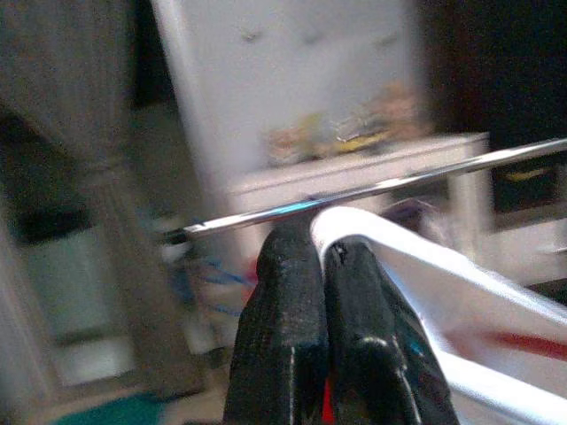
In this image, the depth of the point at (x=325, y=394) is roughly 63 millimetres.
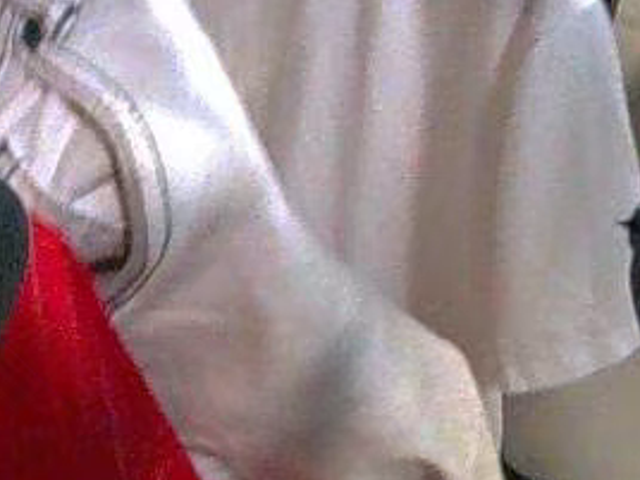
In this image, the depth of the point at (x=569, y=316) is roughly 390 millimetres.
